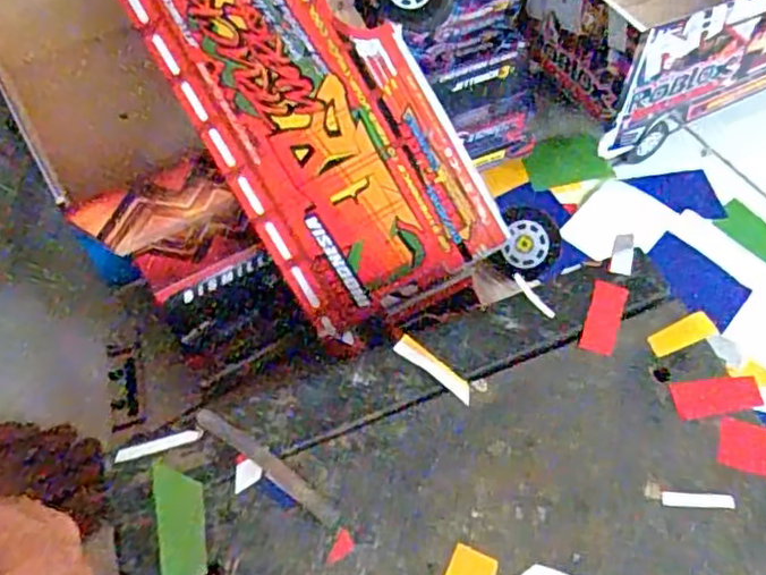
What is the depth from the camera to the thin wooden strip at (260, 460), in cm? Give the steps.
Edge pixels: (198, 410), (339, 521)
Real size across the line of sight: about 7.7 cm
Size in pixels = sqrt((339 - 198)^2 + (521 - 410)^2) = 179 px
Focal length: about 730 px
Distance = focal length * real size / size in pixels = 730 * 7.7 / 179 = 31.4 cm
